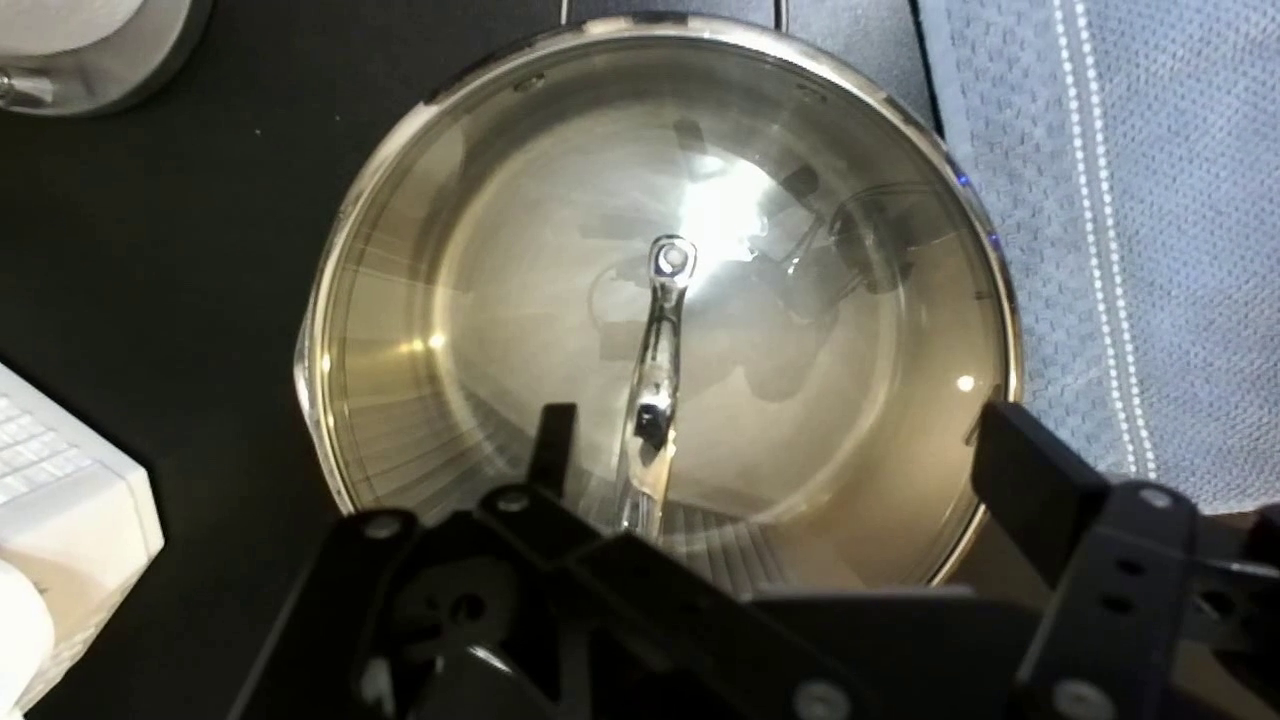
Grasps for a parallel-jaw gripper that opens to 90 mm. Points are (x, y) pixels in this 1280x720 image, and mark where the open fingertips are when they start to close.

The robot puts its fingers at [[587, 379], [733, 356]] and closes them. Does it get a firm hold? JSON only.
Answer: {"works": true}

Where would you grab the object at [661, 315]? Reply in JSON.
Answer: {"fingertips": [[604, 356], [718, 373]]}

